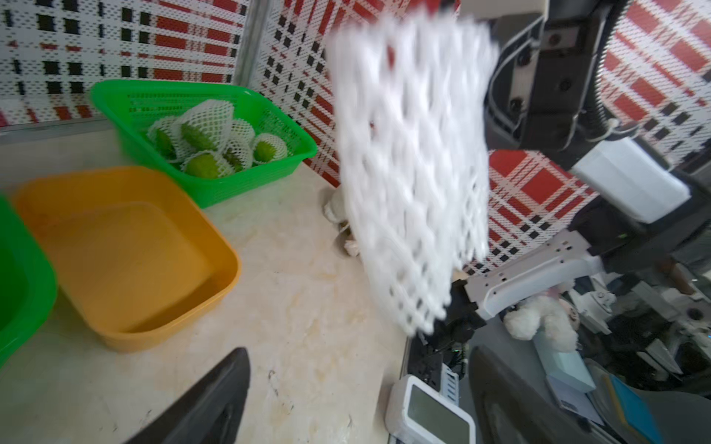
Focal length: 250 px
how far to the orange tub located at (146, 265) from the fingertips -> About 395 mm from the orange tub.
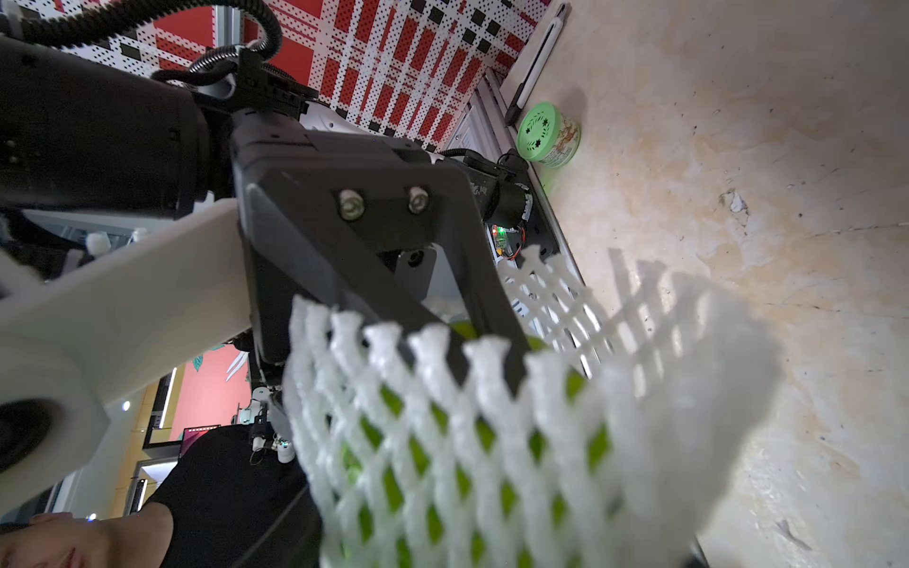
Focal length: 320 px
how far to the green-lidded cup from the fingertips -> About 382 mm from the green-lidded cup.
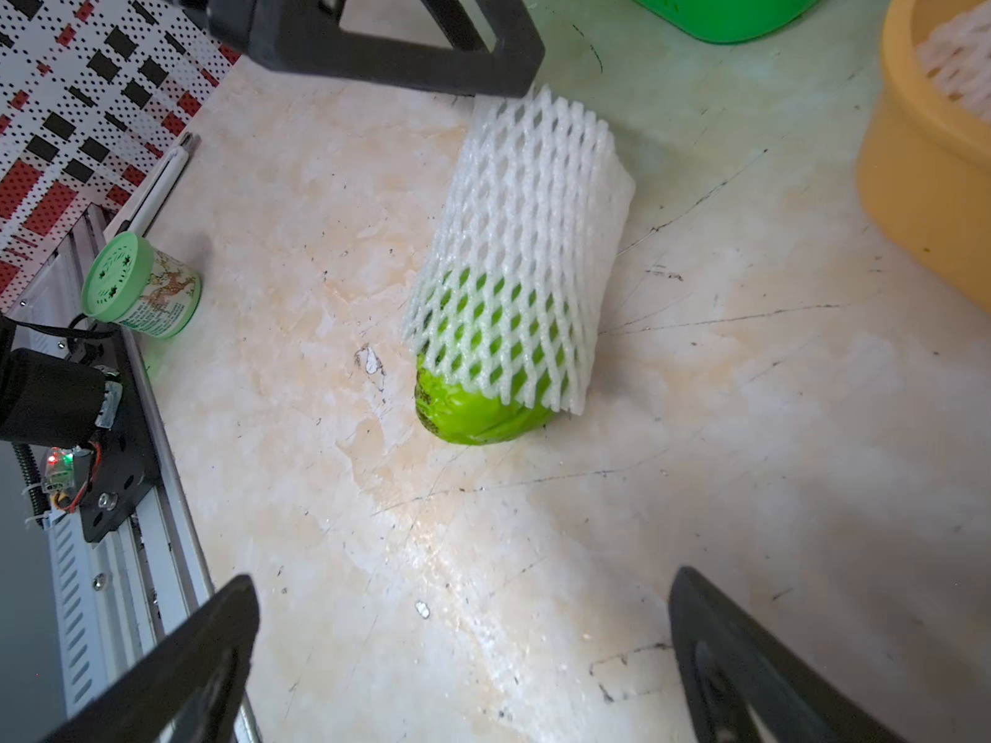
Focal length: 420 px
how far to the yellow tub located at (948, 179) from the fingertips -> About 173 mm from the yellow tub.
